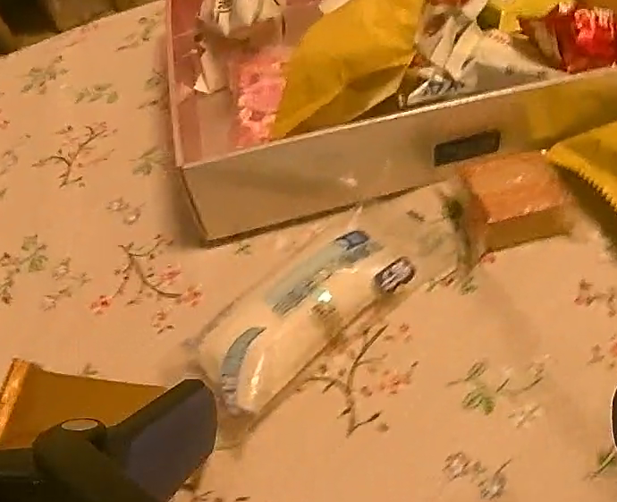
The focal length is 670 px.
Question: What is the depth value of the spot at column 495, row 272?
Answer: 10.6 inches

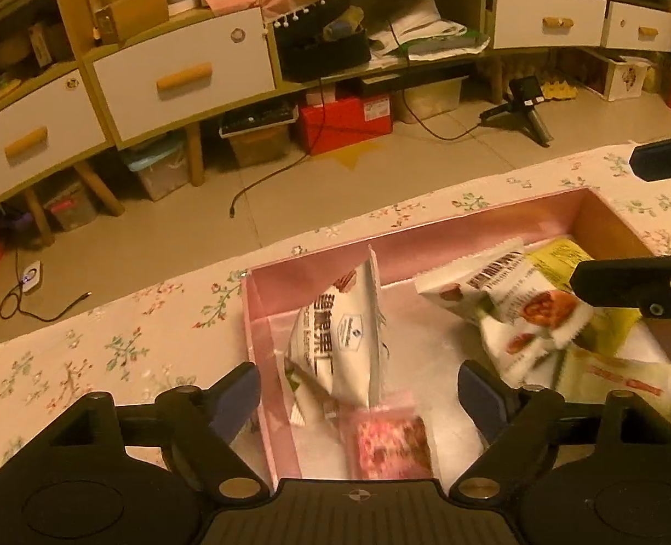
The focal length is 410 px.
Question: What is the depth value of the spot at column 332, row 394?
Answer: 7.1 inches

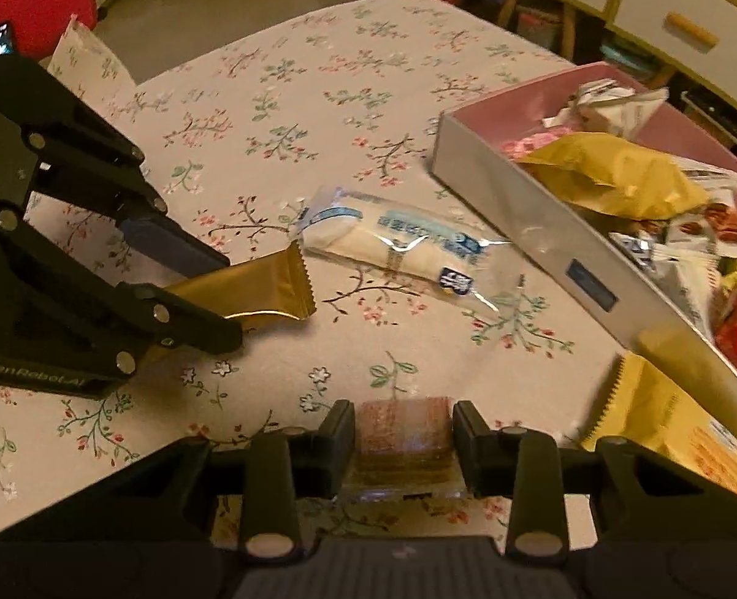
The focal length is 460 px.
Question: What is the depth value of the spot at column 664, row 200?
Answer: 8.9 inches

